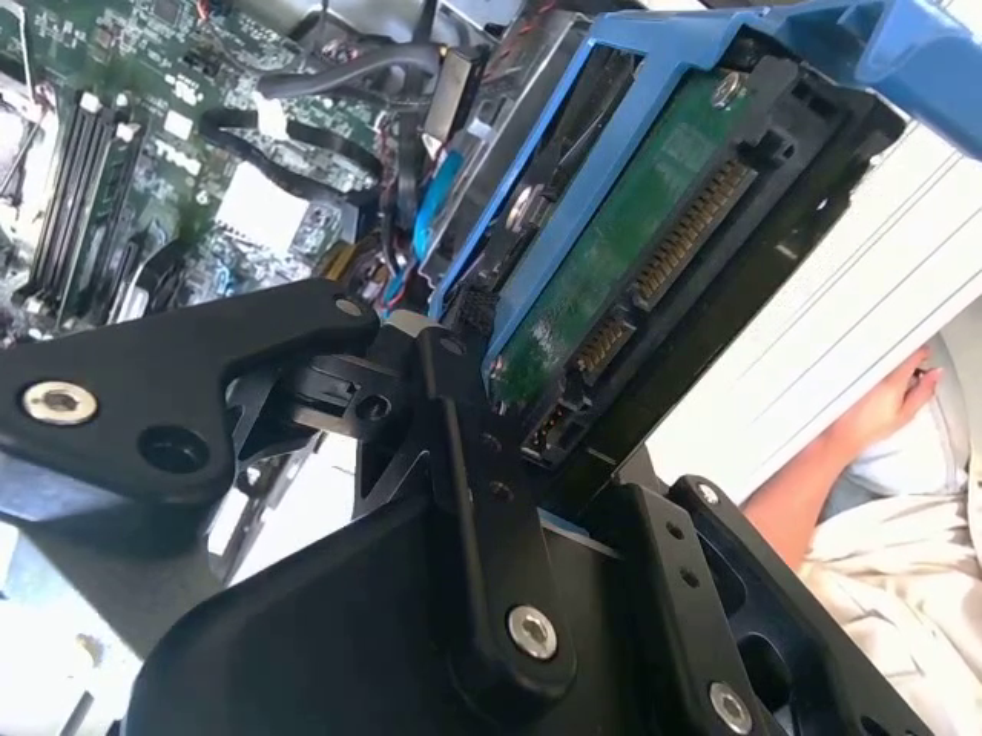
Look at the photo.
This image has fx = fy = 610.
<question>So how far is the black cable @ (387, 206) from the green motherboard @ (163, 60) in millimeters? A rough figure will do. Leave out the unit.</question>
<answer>157</answer>
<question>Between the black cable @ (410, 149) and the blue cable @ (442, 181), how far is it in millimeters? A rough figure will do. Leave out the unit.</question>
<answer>31</answer>
